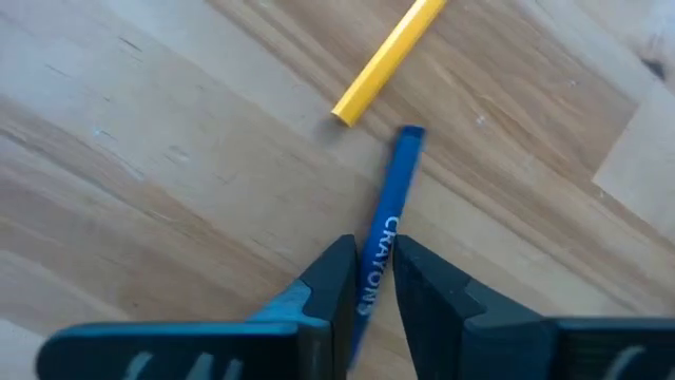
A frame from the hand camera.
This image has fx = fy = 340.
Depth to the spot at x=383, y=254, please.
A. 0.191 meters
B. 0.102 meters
B
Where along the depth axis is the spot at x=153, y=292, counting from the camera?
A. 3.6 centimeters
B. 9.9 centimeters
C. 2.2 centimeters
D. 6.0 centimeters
B
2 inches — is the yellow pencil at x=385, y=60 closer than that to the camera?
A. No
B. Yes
A
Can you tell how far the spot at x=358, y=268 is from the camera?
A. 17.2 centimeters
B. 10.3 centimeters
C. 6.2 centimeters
B
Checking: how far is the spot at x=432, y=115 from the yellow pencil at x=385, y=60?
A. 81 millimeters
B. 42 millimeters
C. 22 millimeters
C
